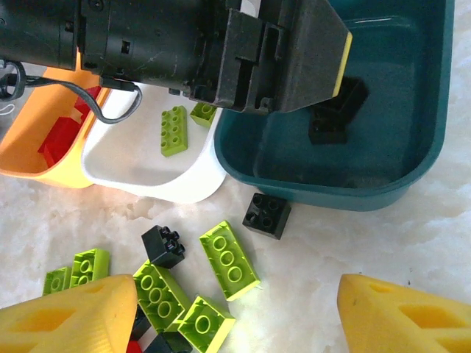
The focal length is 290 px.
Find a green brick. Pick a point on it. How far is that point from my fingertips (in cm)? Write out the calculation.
Where the fingertips would meet: pixel (237, 288), depth ≈ 9.3 cm
Green brick: pixel (232, 268), depth ≈ 24.7 cm
Forward = object depth − fingertip depth = 24.7 − 9.3 = 15.4 cm
Right of the fingertips ≈ -0.3 cm
Down from the fingertips ≈ 4.1 cm
Total distance = √(forward² + right² + down²) = √(15.4² + (-0.3)² + 4.1²) = 15.9 cm
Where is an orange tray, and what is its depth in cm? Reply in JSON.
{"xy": [49, 102], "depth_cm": 44.3}
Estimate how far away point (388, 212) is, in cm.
23.2
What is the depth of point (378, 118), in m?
0.265
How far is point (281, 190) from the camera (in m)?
0.225
